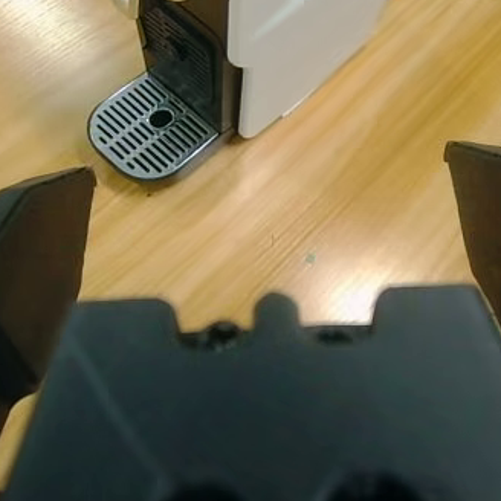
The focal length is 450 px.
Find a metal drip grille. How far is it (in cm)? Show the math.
Pixel: (144, 130)
Endpoints: (114, 164), (179, 99)
Apparent span = √((179 − 114)² + (164 − 99)²) = 92 px
Actual span ≈ 7.4 cm
Distance = focal length × actual span ÷ apparent span = 450 × 7.4 ÷ 92 = 36.2 cm
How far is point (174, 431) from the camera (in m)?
0.046
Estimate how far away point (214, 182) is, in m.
0.363
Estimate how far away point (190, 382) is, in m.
0.050
